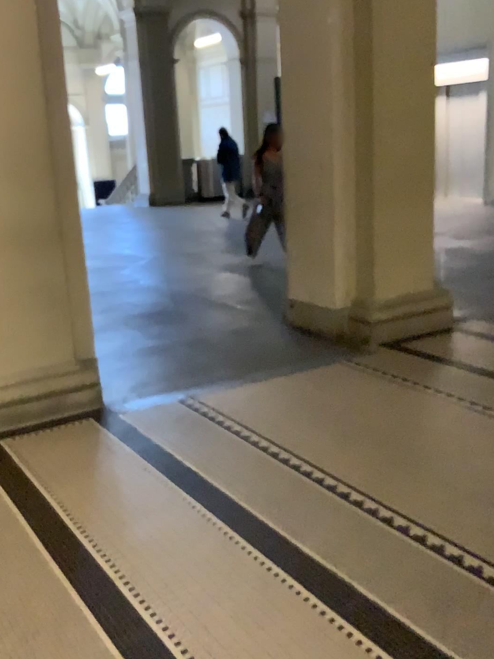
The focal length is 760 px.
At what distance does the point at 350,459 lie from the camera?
3.27 meters

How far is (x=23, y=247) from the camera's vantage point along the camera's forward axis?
12.6 feet

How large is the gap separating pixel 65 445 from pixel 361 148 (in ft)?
9.00

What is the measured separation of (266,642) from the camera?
82.7 inches

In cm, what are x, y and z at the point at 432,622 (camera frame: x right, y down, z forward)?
(52, 83, 217)

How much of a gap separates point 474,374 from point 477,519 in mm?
1682

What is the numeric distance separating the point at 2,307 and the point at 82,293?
50 centimetres

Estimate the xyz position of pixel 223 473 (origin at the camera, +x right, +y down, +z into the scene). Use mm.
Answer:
(-96, 608, 3197)

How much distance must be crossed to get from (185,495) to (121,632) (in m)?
0.88

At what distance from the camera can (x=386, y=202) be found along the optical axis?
16.5 feet

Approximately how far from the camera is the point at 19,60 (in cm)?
367

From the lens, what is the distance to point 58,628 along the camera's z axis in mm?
2191

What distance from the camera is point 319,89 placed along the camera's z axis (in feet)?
16.4

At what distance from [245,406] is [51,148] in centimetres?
170

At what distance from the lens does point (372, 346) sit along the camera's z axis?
16.1 feet

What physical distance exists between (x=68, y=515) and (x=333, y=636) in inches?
46.7

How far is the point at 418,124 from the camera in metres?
5.01

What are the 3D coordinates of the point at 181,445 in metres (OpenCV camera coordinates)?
(-0.30, 0.54, 3.53)
